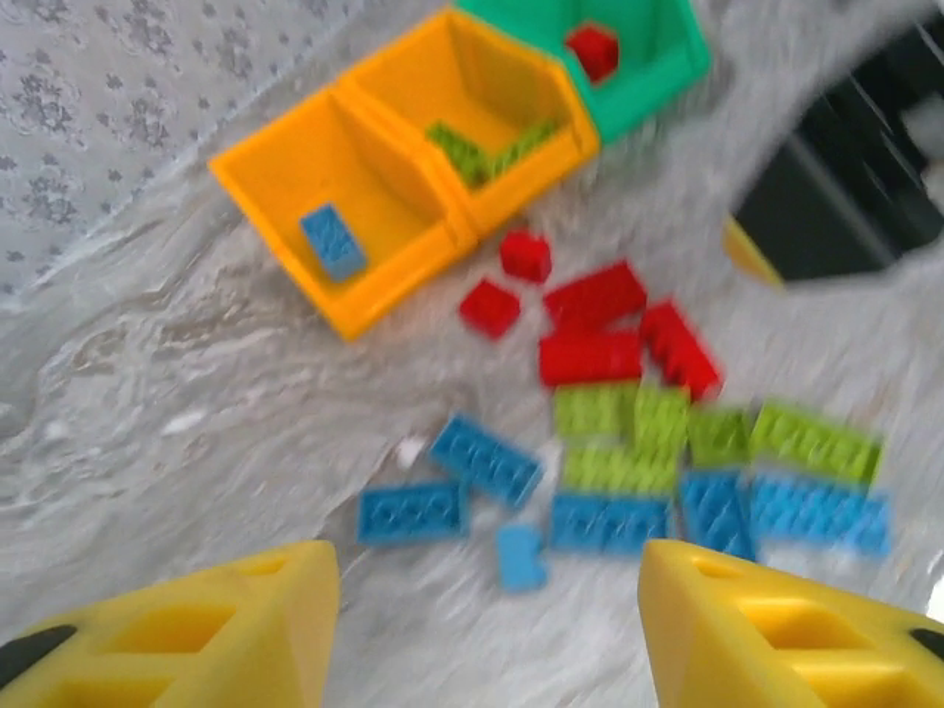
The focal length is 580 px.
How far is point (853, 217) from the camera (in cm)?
18.5
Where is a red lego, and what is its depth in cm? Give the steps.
Position in the image: (525, 254)
Endpoints: (500, 246), (551, 263)
Apparent size = sqrt((551 - 500)**2 + (263 - 246)**2) = 54 px
Real size ~ 3.8 cm
Distance = focal length * real size / apparent size = 580 * 3.8 / 54 = 40.8 cm
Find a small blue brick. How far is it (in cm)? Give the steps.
Position in the image: (418, 512)
Endpoints: (358, 518), (468, 509)
Apparent size = sqrt((468 - 358)**2 + (518 - 509)**2) = 110 px
Real size ~ 6.7 cm
Distance = focal length * real size / apparent size = 580 * 6.7 / 110 = 35.3 cm
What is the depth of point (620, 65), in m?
0.52
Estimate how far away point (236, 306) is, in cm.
46.9
